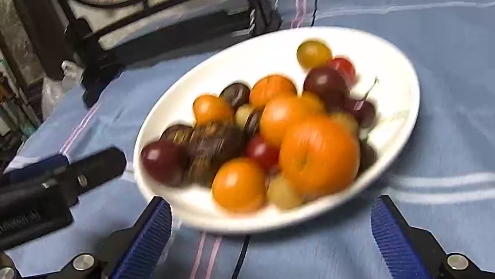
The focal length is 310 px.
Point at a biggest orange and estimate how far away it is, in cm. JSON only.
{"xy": [318, 154], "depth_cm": 15.2}
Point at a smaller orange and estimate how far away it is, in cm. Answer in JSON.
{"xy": [239, 185], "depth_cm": 18.9}
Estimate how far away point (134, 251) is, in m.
0.080
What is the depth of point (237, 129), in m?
0.220
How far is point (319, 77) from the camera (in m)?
0.243
